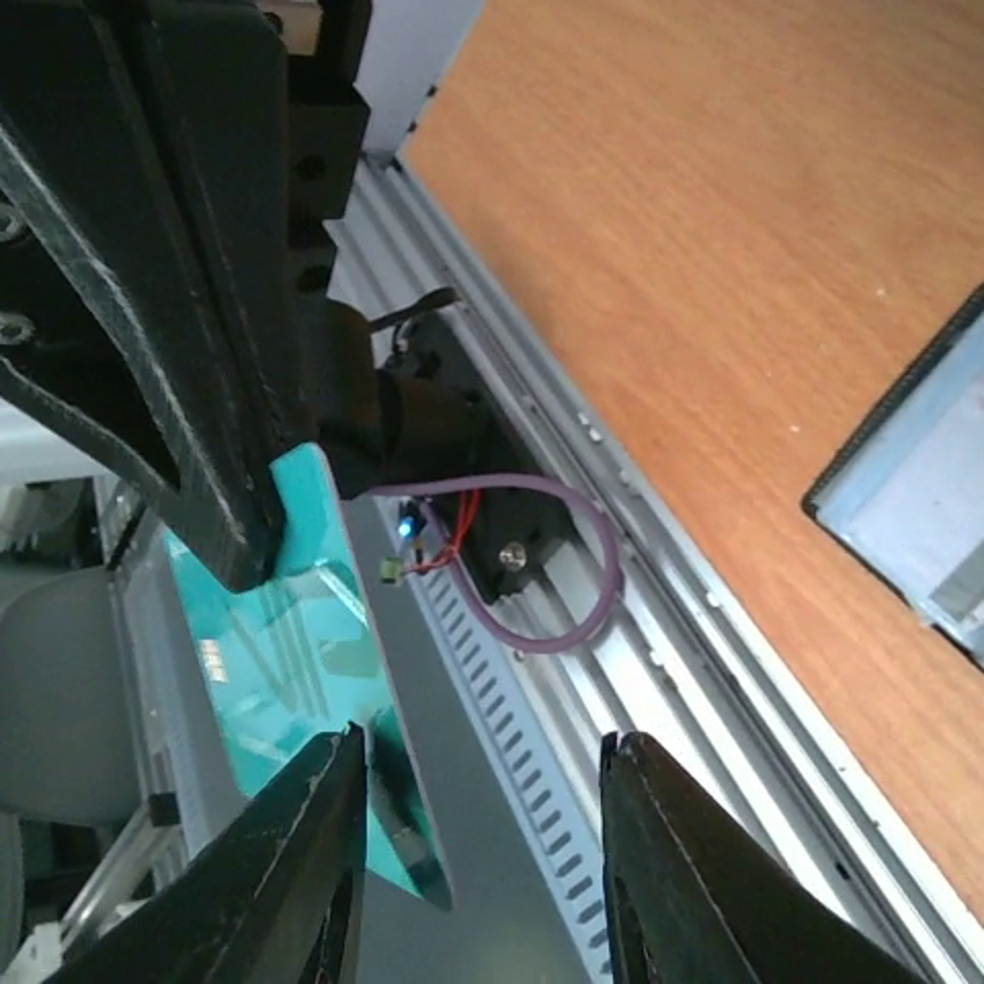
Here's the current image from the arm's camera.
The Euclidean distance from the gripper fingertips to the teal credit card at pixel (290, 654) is 0.033 meters.
